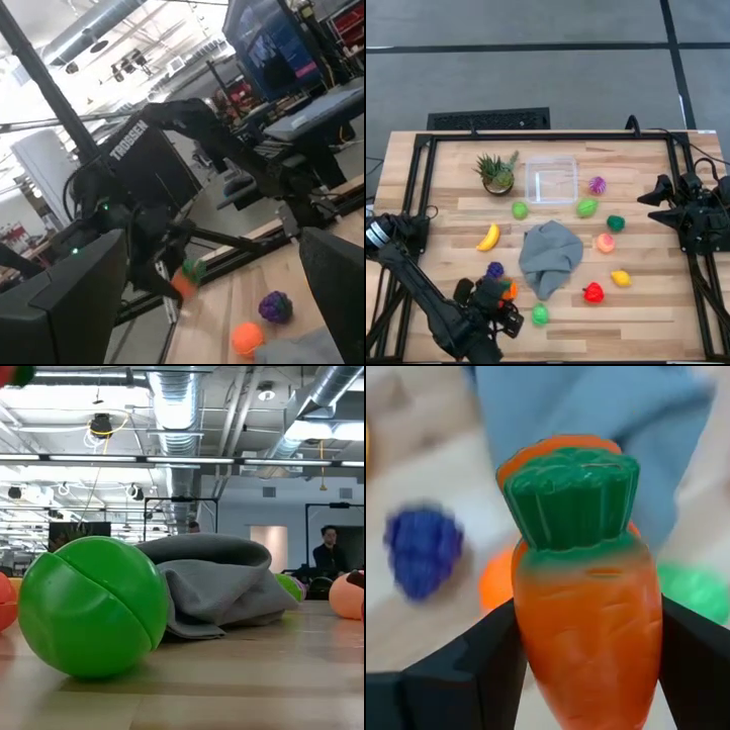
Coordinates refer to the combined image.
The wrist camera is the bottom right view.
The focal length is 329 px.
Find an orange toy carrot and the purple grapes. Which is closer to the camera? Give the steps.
Orange toy carrot: at (582, 618), depth ~ 7.4 cm
Purple grapes: at (423, 552), depth ~ 20.2 cm
Compare the depths: 7.4 < 20.2
Answer: orange toy carrot
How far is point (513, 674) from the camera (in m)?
0.081
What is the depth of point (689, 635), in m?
0.075
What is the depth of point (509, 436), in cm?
24.9
